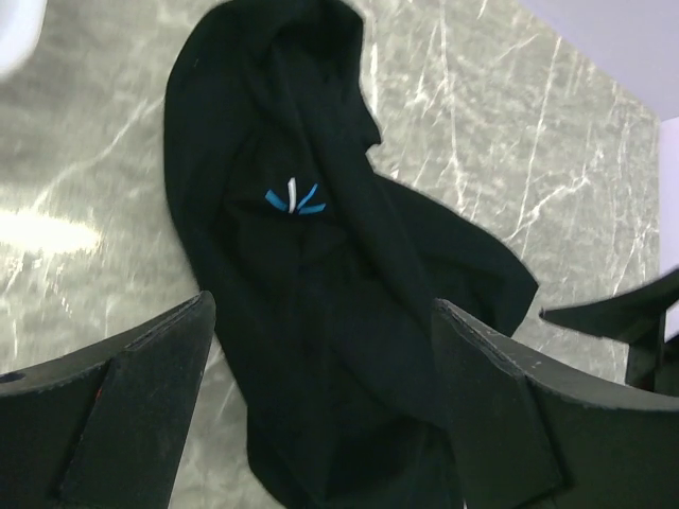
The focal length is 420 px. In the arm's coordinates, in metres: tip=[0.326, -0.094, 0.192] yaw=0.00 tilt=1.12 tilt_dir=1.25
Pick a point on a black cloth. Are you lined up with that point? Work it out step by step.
Black cloth: pixel (324, 260)
Spot straight below the gripper: (195, 310)
Offset right in the image: about 0.091 m
Offset up in the image: about 0.042 m
Image right, in the arm's axes = (cos(yaw), sin(yaw)) = (cos(0.00), sin(0.00)) = (1.000, 0.000)
Image up, in the arm's axes = (-sin(yaw), cos(yaw)) = (0.000, 1.000)
Move = offset right * image right + offset up * image up = 0.091 * (1.000, 0.000) + 0.042 * (0.000, 1.000) = (0.091, 0.042) m
Target = tip + move = (0.326, -0.094) + (0.091, 0.042) = (0.417, -0.052) m
Distance to move = sqrt(0.091^2 + 0.042^2) = 0.100 m
Lined up (within 0.02 m)? 0.100 >= 0.02, so no
